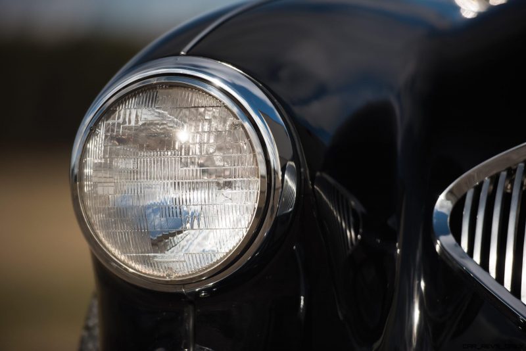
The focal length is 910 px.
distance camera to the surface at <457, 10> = 87 centimetres.
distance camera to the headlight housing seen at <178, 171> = 80 centimetres.
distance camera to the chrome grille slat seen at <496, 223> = 78 centimetres.
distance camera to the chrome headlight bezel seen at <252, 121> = 79 centimetres.
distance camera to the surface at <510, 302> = 74 centimetres.
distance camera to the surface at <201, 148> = 80 centimetres.
